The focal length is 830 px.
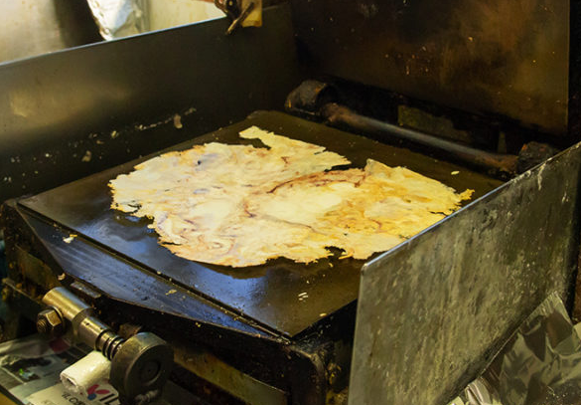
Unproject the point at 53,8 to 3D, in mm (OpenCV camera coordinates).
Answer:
(-673, -549, 2307)

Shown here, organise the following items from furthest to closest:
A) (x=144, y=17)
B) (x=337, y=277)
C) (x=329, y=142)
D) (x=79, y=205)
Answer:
(x=144, y=17), (x=329, y=142), (x=79, y=205), (x=337, y=277)

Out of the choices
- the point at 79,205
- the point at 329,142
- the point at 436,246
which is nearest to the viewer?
the point at 436,246

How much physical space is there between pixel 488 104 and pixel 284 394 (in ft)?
2.35

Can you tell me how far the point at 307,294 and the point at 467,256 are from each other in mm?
213

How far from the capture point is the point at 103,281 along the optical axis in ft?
3.75

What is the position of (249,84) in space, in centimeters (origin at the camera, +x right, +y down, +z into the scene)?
(-9, -25, 177)

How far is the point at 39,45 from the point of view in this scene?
7.60ft

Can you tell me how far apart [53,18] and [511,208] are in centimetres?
165

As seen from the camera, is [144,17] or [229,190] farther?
[144,17]

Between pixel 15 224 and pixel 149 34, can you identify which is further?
pixel 149 34

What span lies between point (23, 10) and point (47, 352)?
3.87ft

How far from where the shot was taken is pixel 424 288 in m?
0.98

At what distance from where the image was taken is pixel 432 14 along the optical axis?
4.83 ft

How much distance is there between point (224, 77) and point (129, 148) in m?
0.27

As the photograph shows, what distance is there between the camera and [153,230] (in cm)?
128

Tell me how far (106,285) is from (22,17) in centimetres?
137

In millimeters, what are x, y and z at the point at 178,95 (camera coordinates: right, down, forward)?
(-226, -216, 1649)

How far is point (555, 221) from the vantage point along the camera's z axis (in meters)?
1.22

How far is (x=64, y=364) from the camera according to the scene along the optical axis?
1401 millimetres

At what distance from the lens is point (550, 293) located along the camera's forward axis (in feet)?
4.16

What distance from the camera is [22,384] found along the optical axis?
134cm
